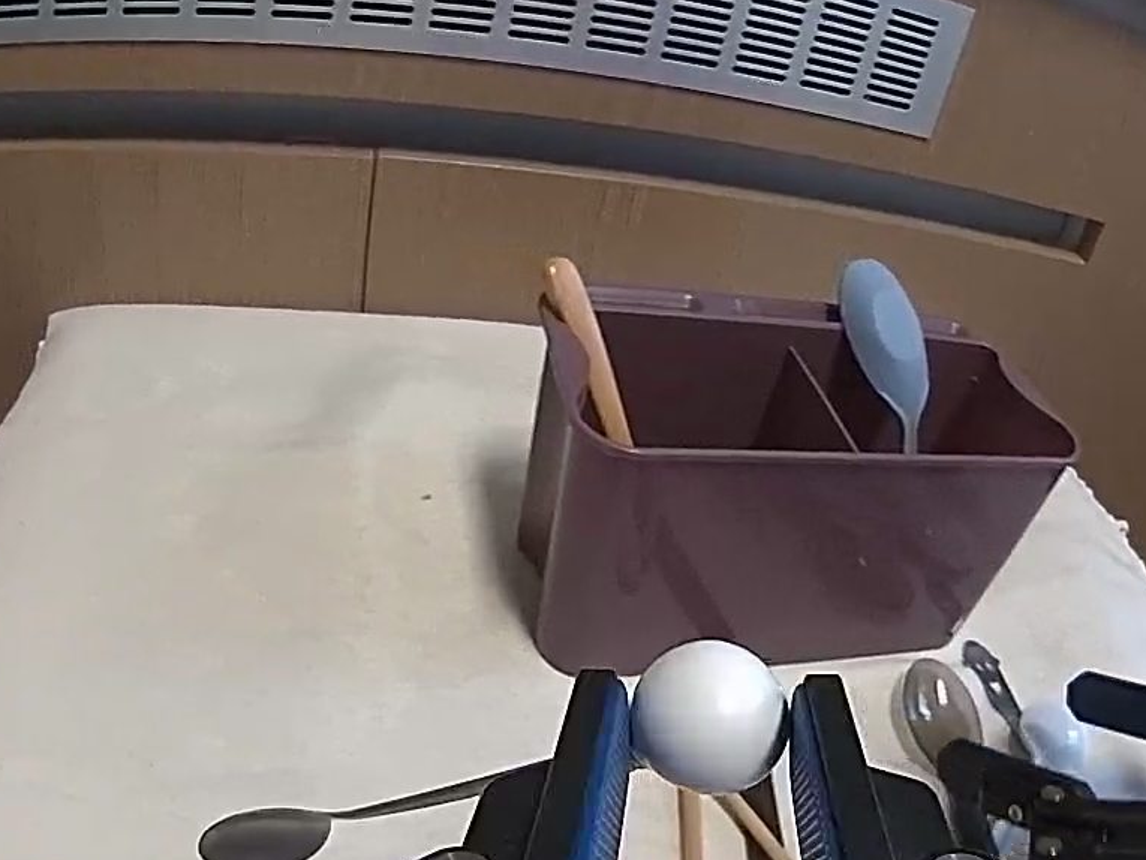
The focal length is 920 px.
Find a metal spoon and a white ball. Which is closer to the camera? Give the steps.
Metal spoon: pixel (262, 842), depth ≈ 23.1 cm
White ball: pixel (703, 707), depth ≈ 11.2 cm
Compare the depths: 11.2 < 23.1
Answer: white ball
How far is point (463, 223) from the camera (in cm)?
45.1
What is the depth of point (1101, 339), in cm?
61.7
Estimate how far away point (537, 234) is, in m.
0.47
